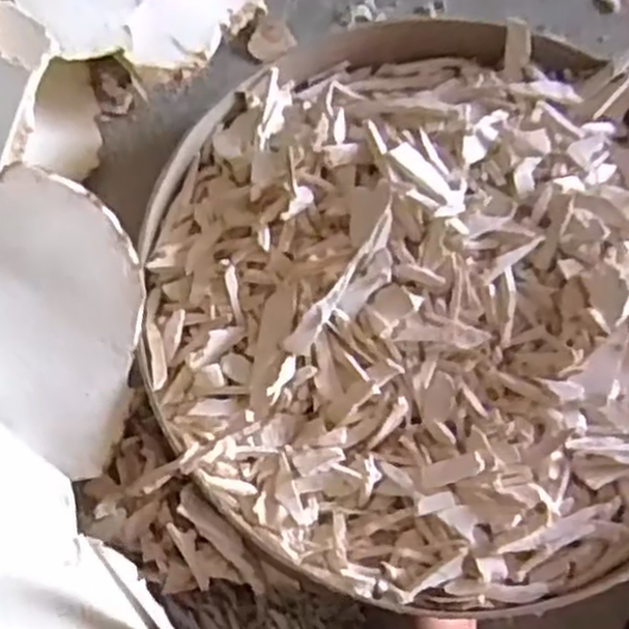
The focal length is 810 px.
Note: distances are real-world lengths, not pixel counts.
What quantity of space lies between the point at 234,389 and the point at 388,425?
0.077m

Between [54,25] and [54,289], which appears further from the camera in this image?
[54,25]

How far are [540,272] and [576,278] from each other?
0.018 m

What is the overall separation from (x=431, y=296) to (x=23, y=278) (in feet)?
0.632

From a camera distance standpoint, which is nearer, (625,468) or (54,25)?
(625,468)

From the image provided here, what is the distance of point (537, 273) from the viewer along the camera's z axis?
41.4cm

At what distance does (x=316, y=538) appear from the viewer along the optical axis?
1.233 ft

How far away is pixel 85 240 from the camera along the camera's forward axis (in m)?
0.367

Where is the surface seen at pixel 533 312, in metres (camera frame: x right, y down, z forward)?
(0.104, 0.001, 0.404)

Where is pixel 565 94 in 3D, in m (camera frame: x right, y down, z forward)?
(0.127, -0.109, 0.452)

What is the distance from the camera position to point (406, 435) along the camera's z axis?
394mm

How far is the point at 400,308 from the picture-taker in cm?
40.1

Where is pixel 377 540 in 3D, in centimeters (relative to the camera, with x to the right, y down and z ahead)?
(3.1, 11.1, 38.6)

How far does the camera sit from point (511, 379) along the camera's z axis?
396 millimetres

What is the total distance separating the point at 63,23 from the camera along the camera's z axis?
43.7 centimetres

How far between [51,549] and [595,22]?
434 mm

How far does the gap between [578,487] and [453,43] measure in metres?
0.248

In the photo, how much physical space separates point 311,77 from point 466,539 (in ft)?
0.869

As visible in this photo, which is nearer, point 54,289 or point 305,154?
point 54,289

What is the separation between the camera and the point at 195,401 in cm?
39.4

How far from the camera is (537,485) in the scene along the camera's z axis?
1.266 feet
